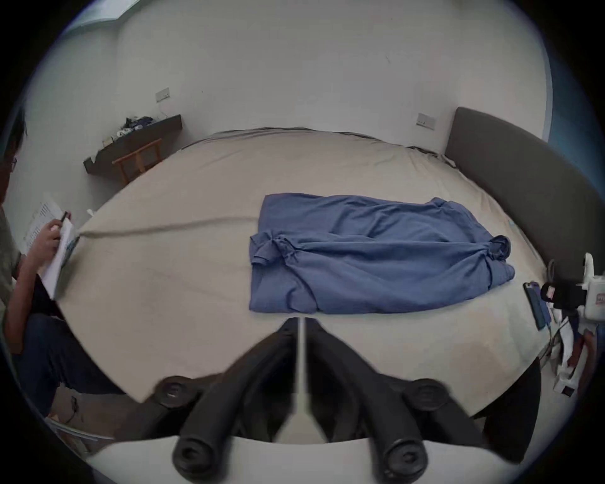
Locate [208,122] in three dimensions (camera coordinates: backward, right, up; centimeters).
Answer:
(-111.3, -76.7, 98.3)

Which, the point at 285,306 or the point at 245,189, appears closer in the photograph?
the point at 285,306

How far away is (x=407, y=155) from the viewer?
0.887m

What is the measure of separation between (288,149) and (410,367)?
2.759 feet

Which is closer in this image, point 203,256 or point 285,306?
point 285,306

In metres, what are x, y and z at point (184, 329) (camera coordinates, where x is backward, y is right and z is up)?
(-0.188, -0.158, -0.116)

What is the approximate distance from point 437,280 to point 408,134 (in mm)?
1359

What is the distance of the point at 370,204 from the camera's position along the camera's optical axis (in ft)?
1.340

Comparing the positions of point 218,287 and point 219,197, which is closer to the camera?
point 218,287

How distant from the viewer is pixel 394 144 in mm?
1148

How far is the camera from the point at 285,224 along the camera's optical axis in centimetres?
34.7

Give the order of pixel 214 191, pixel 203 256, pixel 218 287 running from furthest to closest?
pixel 214 191 > pixel 203 256 > pixel 218 287

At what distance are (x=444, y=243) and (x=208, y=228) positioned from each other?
1.625ft

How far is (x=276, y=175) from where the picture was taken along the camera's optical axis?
518mm

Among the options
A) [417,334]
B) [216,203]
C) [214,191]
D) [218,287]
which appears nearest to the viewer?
[417,334]

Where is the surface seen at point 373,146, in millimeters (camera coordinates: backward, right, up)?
(-908, 417, 566)

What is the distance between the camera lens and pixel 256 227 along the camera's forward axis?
0.340 metres

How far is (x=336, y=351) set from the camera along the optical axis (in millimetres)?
72

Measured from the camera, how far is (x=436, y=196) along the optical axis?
0.508m

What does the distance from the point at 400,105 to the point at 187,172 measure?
1425 mm

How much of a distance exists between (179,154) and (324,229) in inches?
39.86

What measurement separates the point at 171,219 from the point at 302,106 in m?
1.191

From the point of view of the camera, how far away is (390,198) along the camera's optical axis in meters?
0.458
